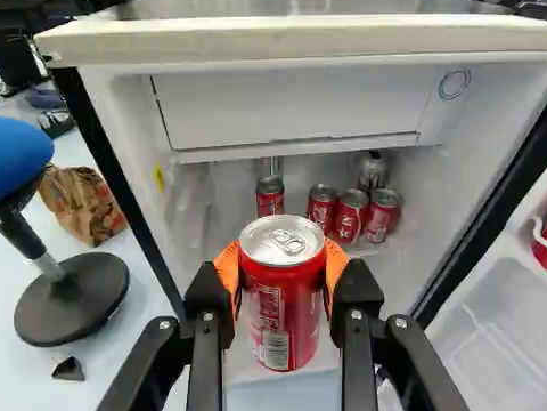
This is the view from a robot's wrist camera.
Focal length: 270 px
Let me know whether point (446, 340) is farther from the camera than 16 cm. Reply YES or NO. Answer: YES
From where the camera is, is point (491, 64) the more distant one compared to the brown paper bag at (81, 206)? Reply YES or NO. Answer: NO
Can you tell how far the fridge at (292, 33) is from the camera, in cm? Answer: 20.0
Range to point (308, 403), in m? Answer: 0.689
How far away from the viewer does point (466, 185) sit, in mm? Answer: 346
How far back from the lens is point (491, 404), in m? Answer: 0.321
